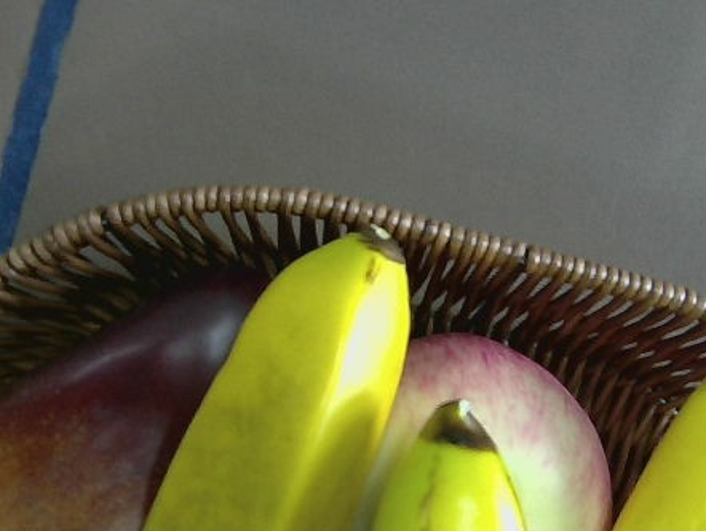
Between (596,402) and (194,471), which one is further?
(596,402)

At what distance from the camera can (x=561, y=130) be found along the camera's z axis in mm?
228

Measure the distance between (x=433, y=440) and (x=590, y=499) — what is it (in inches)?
2.42

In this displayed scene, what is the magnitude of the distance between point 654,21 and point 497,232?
79 millimetres

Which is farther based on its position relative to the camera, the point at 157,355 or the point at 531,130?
the point at 531,130

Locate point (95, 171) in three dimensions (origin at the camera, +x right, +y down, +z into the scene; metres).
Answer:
(-0.080, -0.029, 0.233)

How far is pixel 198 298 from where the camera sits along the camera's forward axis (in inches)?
7.53

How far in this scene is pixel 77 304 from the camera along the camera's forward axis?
0.697 ft

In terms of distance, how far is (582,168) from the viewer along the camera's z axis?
0.755ft

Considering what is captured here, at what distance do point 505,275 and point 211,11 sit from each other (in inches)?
4.61

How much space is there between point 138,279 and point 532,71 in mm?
133

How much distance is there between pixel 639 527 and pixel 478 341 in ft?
0.197

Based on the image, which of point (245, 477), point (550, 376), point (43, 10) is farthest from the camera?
point (43, 10)

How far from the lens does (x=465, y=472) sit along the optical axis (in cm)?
13.0

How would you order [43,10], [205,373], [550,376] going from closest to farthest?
[205,373] → [550,376] → [43,10]

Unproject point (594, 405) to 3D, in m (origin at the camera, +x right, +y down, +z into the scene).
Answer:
(0.078, 0.045, 0.238)

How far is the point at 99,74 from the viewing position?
22.6 cm

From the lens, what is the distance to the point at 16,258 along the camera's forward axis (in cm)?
19.2

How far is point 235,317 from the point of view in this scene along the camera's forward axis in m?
0.187

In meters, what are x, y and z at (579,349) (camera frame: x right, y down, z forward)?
(0.070, 0.026, 0.226)

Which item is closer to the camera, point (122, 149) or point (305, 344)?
point (305, 344)

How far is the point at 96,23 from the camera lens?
0.732ft

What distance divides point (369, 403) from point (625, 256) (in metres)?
0.116
